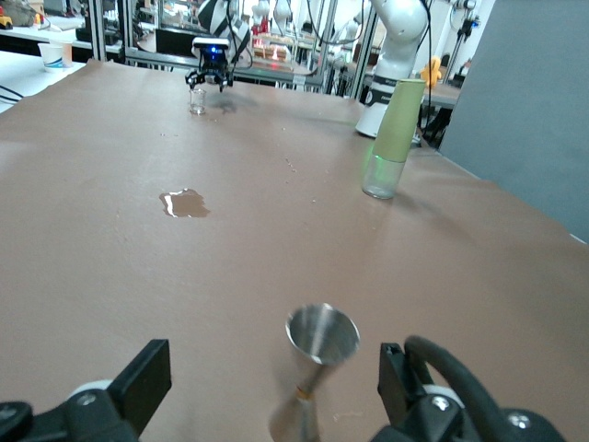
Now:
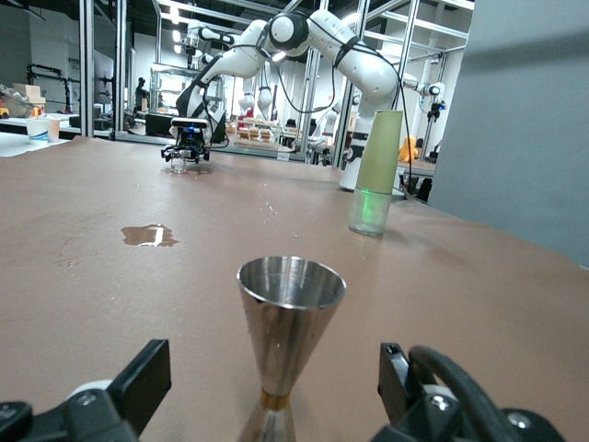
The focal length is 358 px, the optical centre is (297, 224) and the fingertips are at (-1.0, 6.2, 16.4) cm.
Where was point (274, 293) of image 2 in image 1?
[308, 346]
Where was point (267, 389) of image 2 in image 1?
[301, 386]
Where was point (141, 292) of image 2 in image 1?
[189, 271]
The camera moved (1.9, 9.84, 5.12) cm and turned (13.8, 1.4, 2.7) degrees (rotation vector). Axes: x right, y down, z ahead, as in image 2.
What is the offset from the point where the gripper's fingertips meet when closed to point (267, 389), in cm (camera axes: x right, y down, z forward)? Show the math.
Match in image 1: (301, 386)
Lens distortion: small
Without the rotation = (301, 386) rotated by (-13.8, -1.4, -2.7) degrees = (303, 505)
Parallax in y = 505 - 389 = 116 px
Pixels from centre = 505 - 224 = 281 px
Depth = (focal length · move down - pixels from centre · move ahead) / parallax = (358 · 9.84 - 281 · 5.12) / 116 = (3522.72 - 1438.72) / 116 = 2084 / 116 = 18.0 cm
Right of the camera = (x - centre x) · depth / focal length = (267 - 297) · 18.0 / 358 = -1.5 cm
Down from the camera = (y - centre y) · depth / focal length = (389 - 224) · 18.0 / 358 = 8.3 cm
From the fingertips = (right, down, depth) - fingertips = (-1.5, 8.3, 18.0) - (-1.0, 6.2, 16.4) = (-0.5, 2.1, 1.6) cm
Would the fingertips close on that exact spot? no
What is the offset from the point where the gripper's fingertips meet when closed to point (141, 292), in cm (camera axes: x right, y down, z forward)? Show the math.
Match in image 1: (189, 271)
Lens distortion: small
Without the rotation = (189, 271) rotated by (-13.8, -1.4, -2.7) degrees = (176, 370)
Parallax in y = 370 - 292 = 78 px
Pixels from centre = 370 - 224 = 146 px
Depth = (focal length · move down - pixels from centre · move ahead) / parallax = (358 · 9.84 - 146 · 5.12) / 78 = (3522.72 - 747.52) / 78 = 2775.2 / 78 = 35.6 cm
Right of the camera = (x - centre x) · depth / focal length = (141 - 297) · 35.6 / 358 = -15.5 cm
Down from the camera = (y - centre y) · depth / focal length = (292 - 224) · 35.6 / 358 = 6.8 cm
From the fingertips = (right, down, depth) - fingertips = (-15.5, 6.8, 35.6) - (-1.0, 6.2, 16.4) = (-14.5, 0.6, 19.2) cm
Would the fingertips close on that exact spot? no
